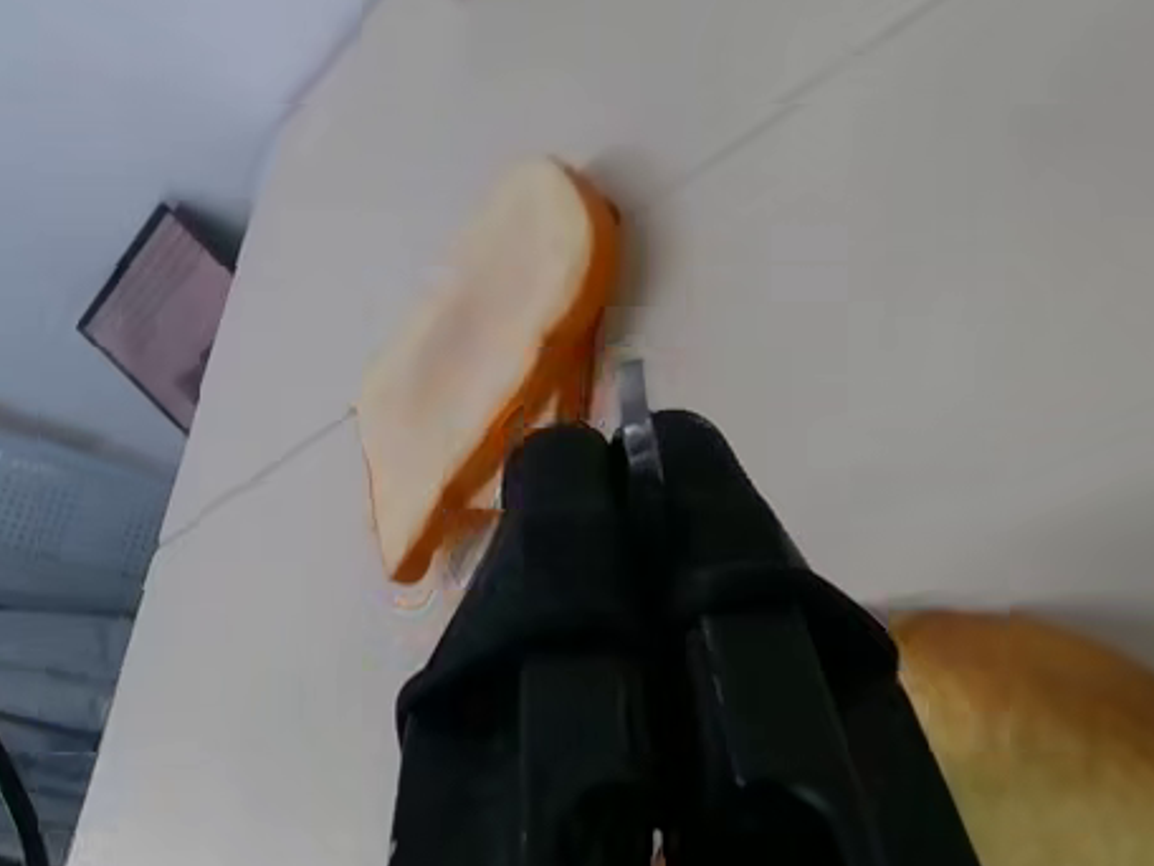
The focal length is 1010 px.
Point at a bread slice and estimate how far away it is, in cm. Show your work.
Location: (492, 343)
Edge pixels: (375, 514), (595, 195)
Apparent span = √((595 − 375)² + (514 − 195)²) = 388 px
Real span ≈ 13.2 cm
Depth = focal length × real span ÷ apparent span = 1010 × 13.2 ÷ 388 = 34.4 cm
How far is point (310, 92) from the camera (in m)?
0.789
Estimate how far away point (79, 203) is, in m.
0.965
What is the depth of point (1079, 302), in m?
0.180
